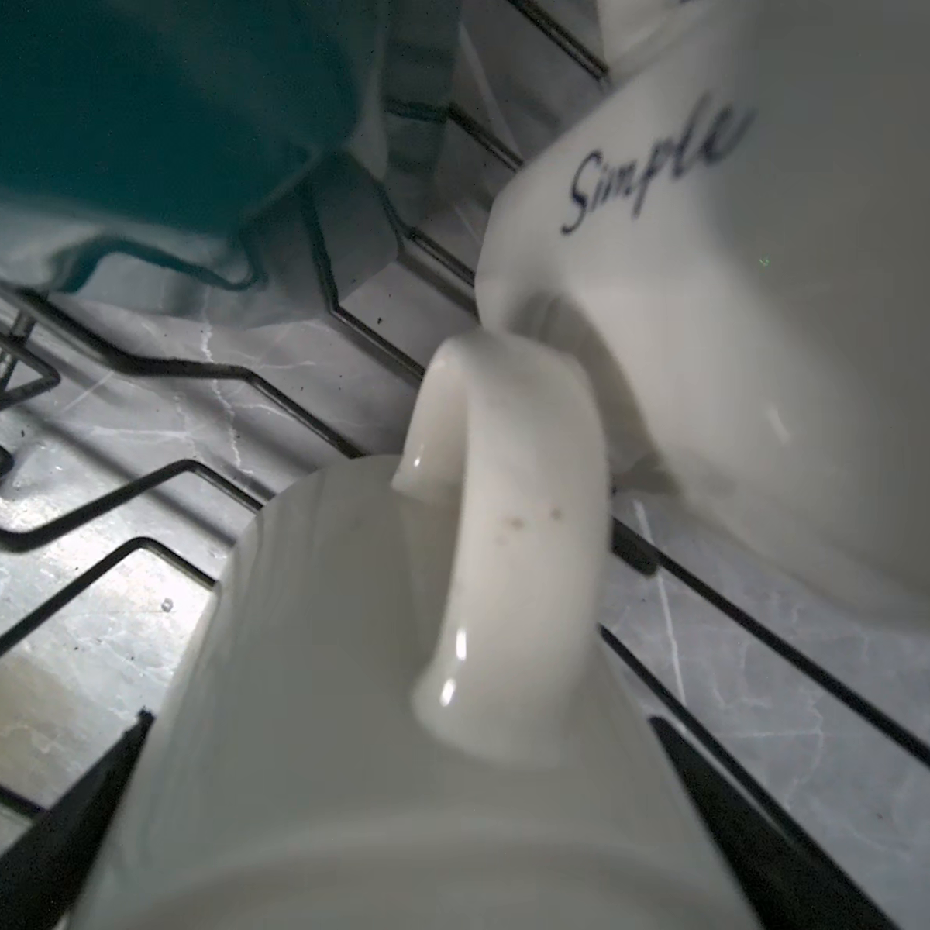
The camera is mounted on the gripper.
Is the white mug near [746, 191] further left than the gripper is?
A. No B. Yes
-> A
